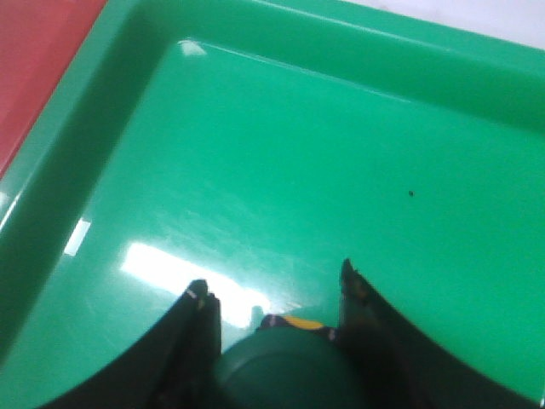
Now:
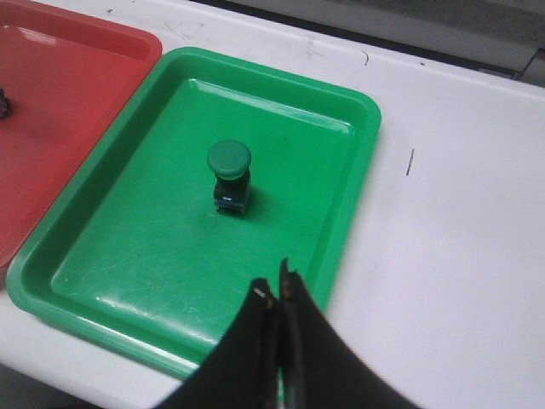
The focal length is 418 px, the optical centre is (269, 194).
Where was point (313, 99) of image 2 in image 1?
[476, 86]
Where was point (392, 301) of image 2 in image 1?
out of view
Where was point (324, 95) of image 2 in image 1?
[510, 78]
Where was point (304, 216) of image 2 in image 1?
out of view
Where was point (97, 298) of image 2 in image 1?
out of view
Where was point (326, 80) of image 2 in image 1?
[490, 24]
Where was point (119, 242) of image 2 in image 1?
out of view
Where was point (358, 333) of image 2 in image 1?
out of view
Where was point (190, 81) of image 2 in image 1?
[183, 46]
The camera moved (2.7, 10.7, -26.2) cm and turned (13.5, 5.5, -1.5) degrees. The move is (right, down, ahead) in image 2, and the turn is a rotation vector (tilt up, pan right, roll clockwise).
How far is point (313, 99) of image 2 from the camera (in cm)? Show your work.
In image 1: (476, 86)
Lens distortion: small
Without the rotation = (476, 86) rotated by (-13.5, -5.5, 1.5) degrees = (424, 194)
Disparity in x = 424 - 313 = 111 px
Pixels from centre = 424 - 269 = 155 px
Depth = (focal length * move right - pixels from centre * move ahead) / disparity = (418 * 2.7 - 155 * (-26.2)) / 111 = (1128.6 - (-4061)) / 111 = 5189.6 / 111 = 46.8 cm
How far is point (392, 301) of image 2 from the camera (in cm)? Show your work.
In image 1: out of view, so can't triangulate
Estimated depth: about 37.2 cm
